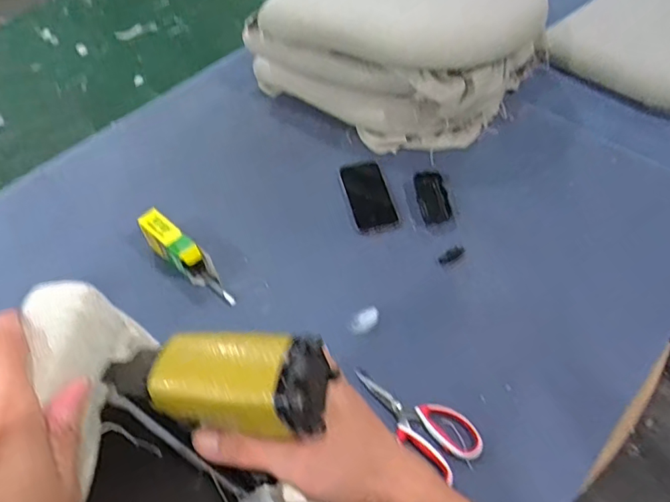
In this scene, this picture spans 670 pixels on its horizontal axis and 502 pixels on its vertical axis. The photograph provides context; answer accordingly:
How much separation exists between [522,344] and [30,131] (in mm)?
2302

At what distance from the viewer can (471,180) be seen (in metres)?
1.112

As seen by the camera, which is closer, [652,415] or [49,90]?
[652,415]

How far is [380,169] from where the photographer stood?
3.305 feet

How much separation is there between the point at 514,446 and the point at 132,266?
2.294ft

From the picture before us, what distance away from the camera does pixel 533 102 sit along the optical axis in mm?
1167

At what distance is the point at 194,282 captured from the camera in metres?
0.869

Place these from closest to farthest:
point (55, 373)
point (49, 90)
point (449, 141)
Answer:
point (55, 373) → point (449, 141) → point (49, 90)

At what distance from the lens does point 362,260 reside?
0.889 meters

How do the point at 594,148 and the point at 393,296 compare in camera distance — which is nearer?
the point at 393,296

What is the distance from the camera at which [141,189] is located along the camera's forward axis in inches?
38.16

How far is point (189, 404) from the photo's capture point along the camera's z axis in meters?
0.279

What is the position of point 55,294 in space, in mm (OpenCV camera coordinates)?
(-163, 25, 304)

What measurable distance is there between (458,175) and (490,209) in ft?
0.320

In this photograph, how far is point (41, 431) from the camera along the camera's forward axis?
0.254 m

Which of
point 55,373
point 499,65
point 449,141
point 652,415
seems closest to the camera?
point 55,373

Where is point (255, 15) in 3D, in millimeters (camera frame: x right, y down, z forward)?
(-151, -452, 1002)

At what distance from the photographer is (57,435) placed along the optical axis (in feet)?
0.859

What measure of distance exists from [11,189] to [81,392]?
823 mm

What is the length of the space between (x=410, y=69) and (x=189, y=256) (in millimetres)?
499

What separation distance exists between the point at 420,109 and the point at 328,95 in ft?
0.672

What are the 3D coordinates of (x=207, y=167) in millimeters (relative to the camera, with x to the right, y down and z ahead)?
(-241, -158, 986)

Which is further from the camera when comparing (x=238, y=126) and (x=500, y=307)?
(x=238, y=126)
